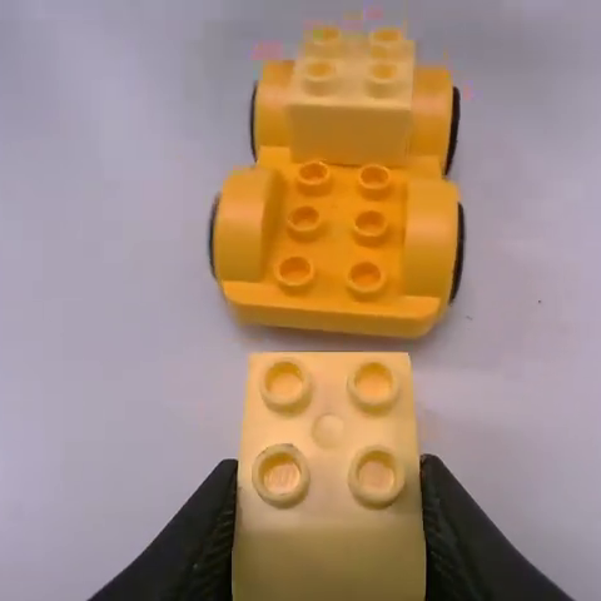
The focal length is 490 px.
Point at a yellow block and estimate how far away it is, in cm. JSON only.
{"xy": [329, 520], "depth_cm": 8.2}
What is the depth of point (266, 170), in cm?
12.1
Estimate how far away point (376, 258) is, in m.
0.116
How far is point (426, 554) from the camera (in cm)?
8.0
